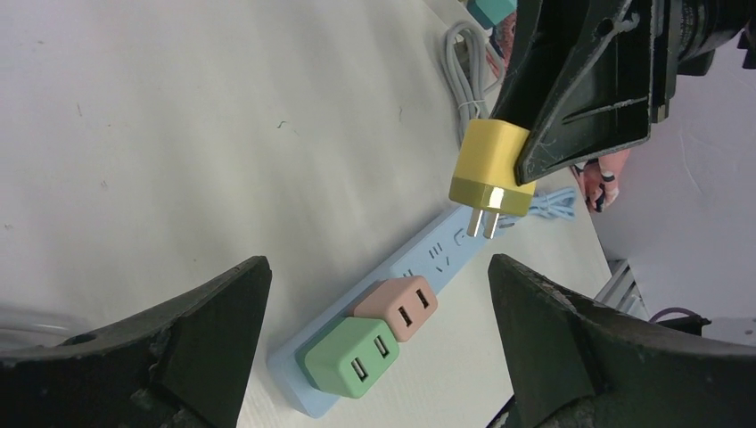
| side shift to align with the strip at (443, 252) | Right by 52 millimeters |
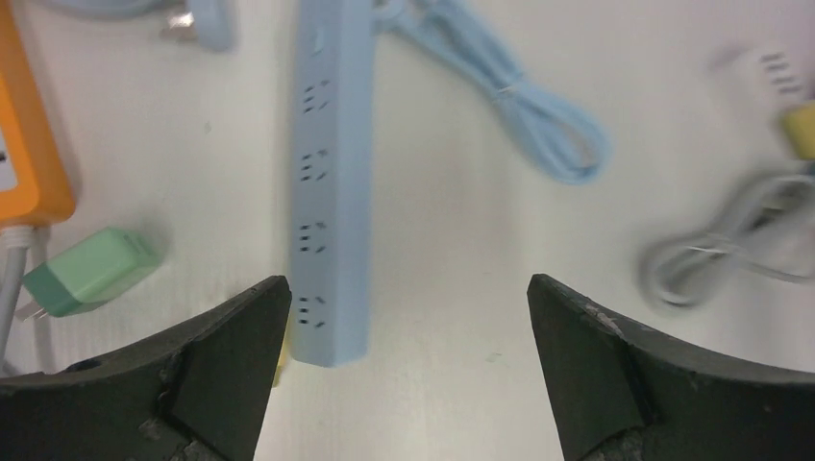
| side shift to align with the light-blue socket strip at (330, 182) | Left by 44 millimeters |
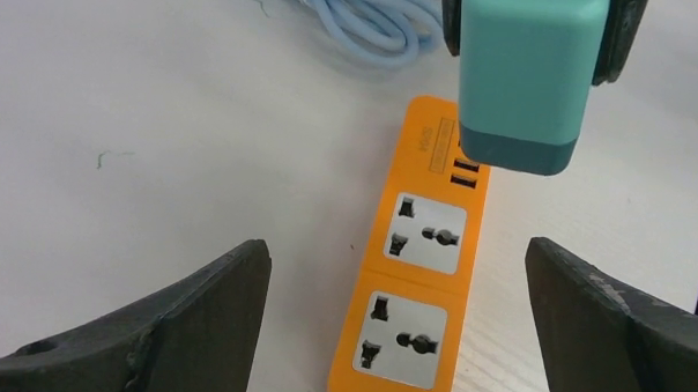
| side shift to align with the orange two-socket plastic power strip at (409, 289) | Right by 4 millimeters |
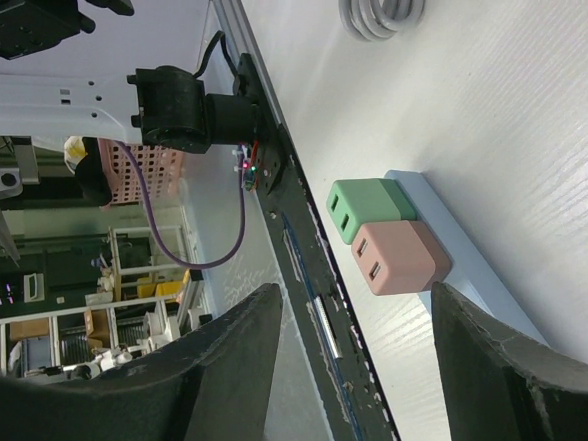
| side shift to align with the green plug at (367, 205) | Right by 7 millimeters |
